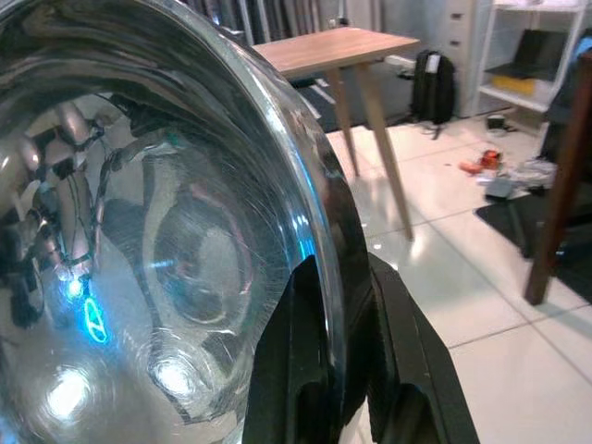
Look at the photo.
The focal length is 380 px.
In this photo, of the surface at (169, 124) and the surface at (526, 306), the one closer to the camera is the surface at (169, 124).
The camera is separated from the surface at (191, 188) by 12.1 cm.
Between the surface at (165, 21) and the surface at (77, 412), the nearer to the camera turns out to be the surface at (165, 21).
The range from the camera to the surface at (105, 407) is 12.9 cm.
By my estimate, the surface at (215, 275) is 12.2 cm from the camera.
